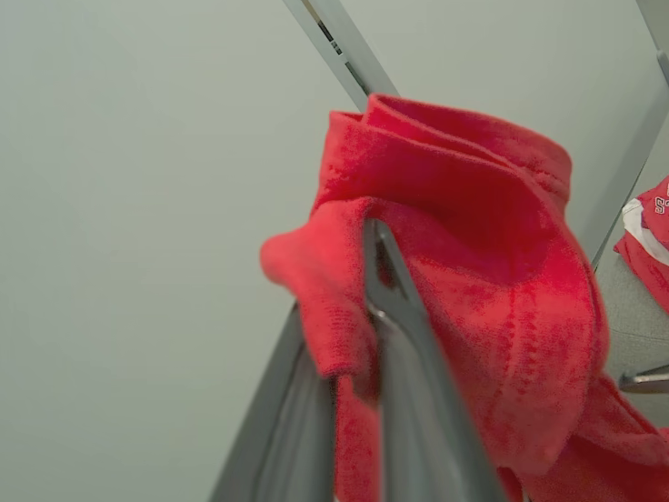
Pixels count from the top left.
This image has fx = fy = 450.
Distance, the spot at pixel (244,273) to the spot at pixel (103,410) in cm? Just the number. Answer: 20.7
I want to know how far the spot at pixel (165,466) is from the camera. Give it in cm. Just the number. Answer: 51.1
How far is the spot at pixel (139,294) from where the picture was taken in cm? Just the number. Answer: 49.6
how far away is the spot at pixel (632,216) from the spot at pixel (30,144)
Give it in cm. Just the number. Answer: 68.3
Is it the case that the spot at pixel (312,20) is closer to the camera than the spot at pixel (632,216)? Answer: No.
